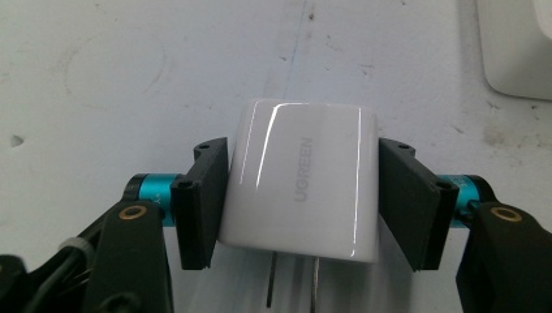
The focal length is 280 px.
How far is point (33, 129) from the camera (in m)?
0.128
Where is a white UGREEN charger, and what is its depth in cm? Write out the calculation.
Pixel: (301, 204)
Edges: (297, 253), (313, 105)
Size in pixels = √((313 − 297)² + (253 − 105)²) = 149 px
Actual size ≈ 4.2 cm
Depth = focal length × actual size ÷ size in pixels = 280 × 4.2 ÷ 149 = 7.9 cm
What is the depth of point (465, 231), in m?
0.095
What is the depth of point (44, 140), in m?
0.126
